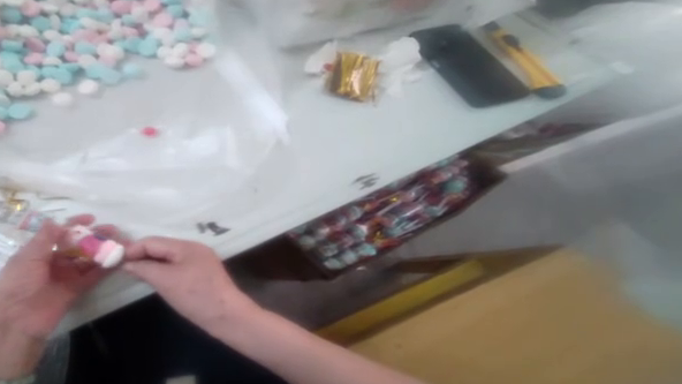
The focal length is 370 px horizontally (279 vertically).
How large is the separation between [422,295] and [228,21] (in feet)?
2.038

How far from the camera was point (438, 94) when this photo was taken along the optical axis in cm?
57.0

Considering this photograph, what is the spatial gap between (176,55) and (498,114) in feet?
1.384

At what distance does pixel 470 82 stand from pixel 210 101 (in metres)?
0.342

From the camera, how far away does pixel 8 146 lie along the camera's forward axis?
0.310m

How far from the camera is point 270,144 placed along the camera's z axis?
414 millimetres

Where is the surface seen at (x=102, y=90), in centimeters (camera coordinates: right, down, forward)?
(-28.1, -17.0, 38.6)

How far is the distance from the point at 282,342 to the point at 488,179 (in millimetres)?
665

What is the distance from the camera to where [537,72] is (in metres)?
0.616

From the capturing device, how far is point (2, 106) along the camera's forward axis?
12.63 inches

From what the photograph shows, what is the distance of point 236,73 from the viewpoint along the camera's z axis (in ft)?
1.512

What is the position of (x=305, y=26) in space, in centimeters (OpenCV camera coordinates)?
(-3.9, -28.5, 49.1)

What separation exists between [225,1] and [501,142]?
0.613 m

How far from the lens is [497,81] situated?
23.46 inches

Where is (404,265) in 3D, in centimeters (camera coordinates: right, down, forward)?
(13.7, 24.0, 109.9)

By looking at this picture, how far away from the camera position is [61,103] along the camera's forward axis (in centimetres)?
35.9

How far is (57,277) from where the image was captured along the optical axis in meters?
0.272

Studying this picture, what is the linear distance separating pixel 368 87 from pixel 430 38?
0.461 feet
